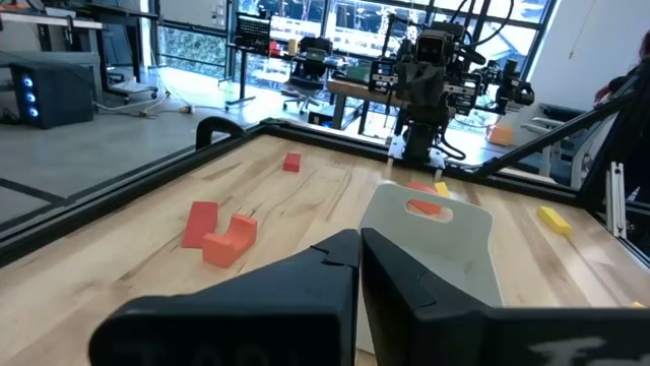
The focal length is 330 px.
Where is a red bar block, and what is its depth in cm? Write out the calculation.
Pixel: (224, 248)
Edge pixels: (206, 261), (251, 218)
Apparent size = √((251 − 206)² + (261 − 218)²) = 62 px
Physical size ≈ 6.7 cm
Depth = focal length × physical size ÷ apparent size = 330 × 6.7 ÷ 62 = 35.7 cm
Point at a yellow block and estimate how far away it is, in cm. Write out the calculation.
Pixel: (546, 214)
Edge pixels: (540, 207), (567, 234)
Apparent size = √((567 − 540)² + (234 − 207)²) = 38 px
Physical size ≈ 6.9 cm
Depth = focal length × physical size ÷ apparent size = 330 × 6.9 ÷ 38 = 59.9 cm
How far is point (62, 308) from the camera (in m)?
0.267
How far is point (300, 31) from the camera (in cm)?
420.2
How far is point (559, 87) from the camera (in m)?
3.864
